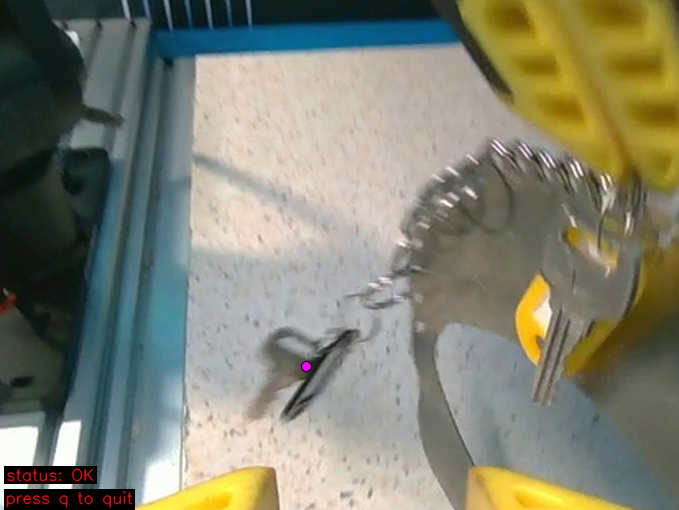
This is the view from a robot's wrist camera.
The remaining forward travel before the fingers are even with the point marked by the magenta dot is 19 centimetres.
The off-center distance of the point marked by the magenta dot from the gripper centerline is 3 centimetres left.
